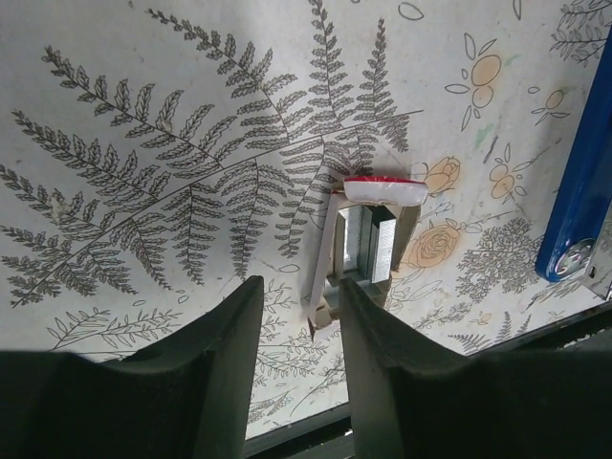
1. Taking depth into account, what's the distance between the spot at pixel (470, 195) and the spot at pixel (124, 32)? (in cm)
15.0
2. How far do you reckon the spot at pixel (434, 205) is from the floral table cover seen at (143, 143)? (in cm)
12.3
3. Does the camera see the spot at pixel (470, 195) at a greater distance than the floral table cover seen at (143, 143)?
yep
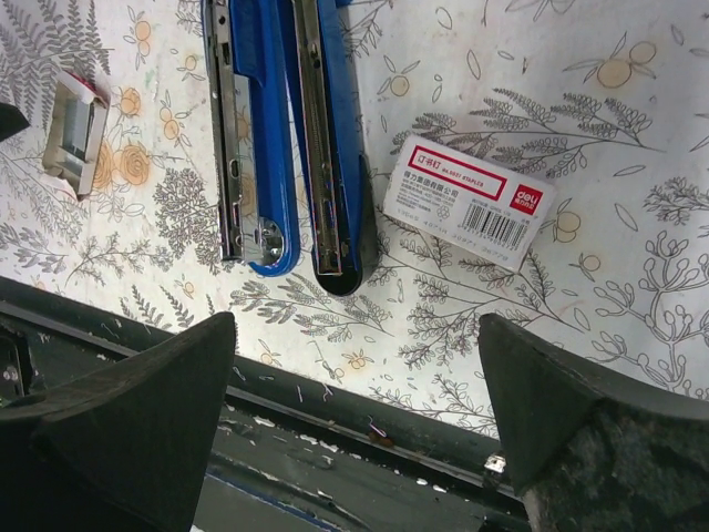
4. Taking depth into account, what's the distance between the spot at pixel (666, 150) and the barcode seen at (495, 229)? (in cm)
7.1
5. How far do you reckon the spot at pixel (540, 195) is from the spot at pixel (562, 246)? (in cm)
3.1
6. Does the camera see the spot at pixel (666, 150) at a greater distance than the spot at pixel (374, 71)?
nope
